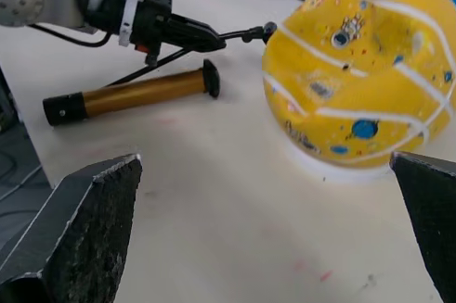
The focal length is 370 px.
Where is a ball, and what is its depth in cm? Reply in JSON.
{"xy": [367, 61], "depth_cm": 30.8}
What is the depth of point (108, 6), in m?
0.375
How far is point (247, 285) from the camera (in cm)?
24.9
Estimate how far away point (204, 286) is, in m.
0.249
